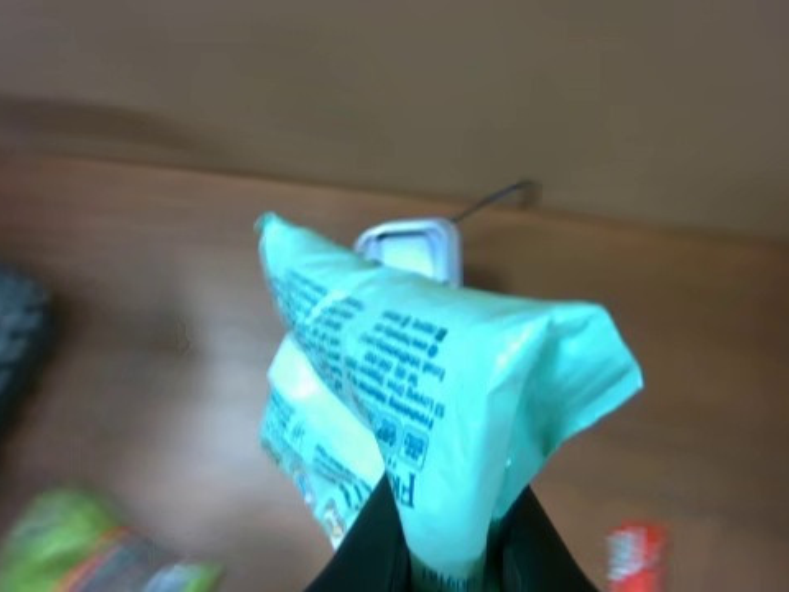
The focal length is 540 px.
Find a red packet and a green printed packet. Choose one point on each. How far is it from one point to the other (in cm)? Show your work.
Red packet: pixel (636, 540), depth ≈ 44.9 cm
Green printed packet: pixel (71, 551), depth ≈ 47.2 cm
Difference in the image plane ≈ 49.8 cm
Depth difference = 47.2 - 44.9 = 2.3 cm
Distance = √(difference in the image plane² + depth difference²) = √(49.8² + 2.3²) = 49.9 cm
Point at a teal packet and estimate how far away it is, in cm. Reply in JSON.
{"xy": [475, 372], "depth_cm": 7.0}
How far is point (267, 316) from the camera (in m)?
0.58
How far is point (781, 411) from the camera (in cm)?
48.1
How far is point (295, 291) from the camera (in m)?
0.11
